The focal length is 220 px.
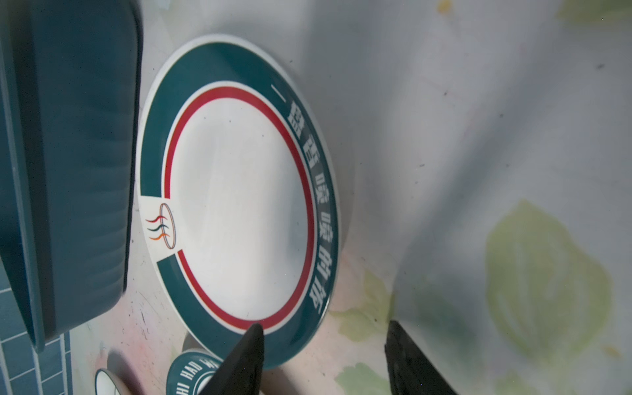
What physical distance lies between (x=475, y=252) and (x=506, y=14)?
2.92 inches

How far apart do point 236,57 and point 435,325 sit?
0.488 ft

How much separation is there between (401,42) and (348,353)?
138 millimetres

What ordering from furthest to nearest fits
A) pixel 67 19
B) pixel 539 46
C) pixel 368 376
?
pixel 67 19, pixel 368 376, pixel 539 46

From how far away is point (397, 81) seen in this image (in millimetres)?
89

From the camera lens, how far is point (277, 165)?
0.12 metres

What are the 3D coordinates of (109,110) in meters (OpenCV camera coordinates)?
(-0.173, -0.073, 0.181)

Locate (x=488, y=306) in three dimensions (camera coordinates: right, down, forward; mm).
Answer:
(63, 35, 83)

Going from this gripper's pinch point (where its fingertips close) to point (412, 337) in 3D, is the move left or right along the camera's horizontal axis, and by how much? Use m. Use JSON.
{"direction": "right", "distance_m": 0.042}

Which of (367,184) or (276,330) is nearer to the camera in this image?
(367,184)

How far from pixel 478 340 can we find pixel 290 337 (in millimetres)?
85

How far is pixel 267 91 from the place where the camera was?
0.352ft

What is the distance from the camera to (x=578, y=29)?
2.49 inches

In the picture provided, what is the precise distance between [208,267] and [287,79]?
5.37 inches

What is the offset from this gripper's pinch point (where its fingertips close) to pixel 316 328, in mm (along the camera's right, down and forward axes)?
(-1, 2, 9)

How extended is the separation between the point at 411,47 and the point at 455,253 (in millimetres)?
76

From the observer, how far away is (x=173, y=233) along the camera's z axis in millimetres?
179

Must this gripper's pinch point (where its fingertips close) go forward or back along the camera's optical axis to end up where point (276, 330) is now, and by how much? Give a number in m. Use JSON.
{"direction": "forward", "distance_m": 0.033}

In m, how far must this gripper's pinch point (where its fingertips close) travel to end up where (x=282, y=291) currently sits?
0.04

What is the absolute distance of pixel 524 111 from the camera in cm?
7.1

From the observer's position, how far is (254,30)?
0.398 ft

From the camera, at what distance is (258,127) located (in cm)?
12.2

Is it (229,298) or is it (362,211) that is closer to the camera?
(362,211)

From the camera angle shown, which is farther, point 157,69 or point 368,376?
point 157,69

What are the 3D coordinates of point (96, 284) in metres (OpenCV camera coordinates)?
(-0.240, 0.077, 0.236)

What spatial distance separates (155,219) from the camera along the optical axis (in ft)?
0.59

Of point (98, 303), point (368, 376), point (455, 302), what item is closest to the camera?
point (455, 302)
